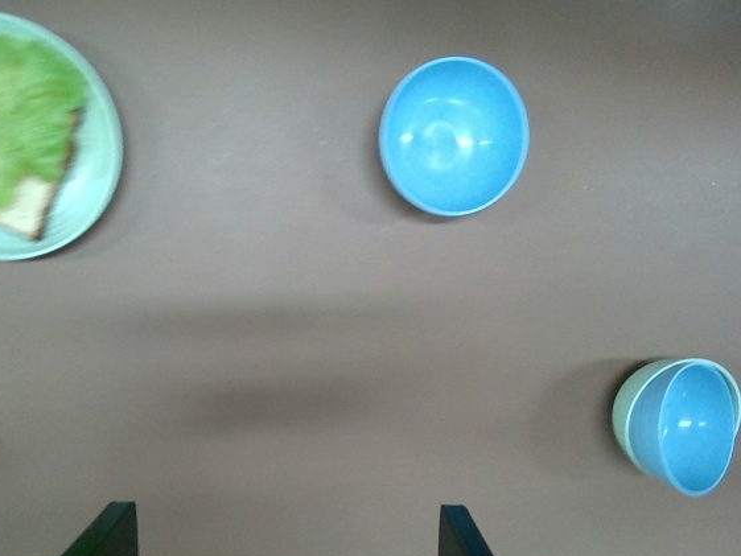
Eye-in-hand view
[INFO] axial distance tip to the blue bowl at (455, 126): 35.1 cm
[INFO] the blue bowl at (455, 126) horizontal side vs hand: Right
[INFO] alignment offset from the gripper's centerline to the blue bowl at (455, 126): 13.8 cm to the right, then 22.3 cm up
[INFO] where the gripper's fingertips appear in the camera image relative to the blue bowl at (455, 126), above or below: Below
